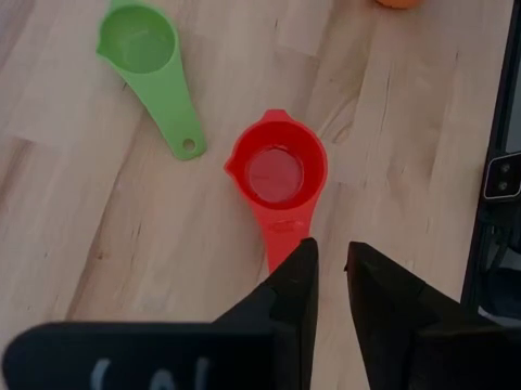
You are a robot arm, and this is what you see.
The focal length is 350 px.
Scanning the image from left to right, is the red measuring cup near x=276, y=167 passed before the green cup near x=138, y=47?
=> No
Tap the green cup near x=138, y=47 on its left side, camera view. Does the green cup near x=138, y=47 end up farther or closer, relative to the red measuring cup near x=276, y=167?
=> Closer
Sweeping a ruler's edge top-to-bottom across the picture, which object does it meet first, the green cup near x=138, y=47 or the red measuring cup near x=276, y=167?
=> The green cup
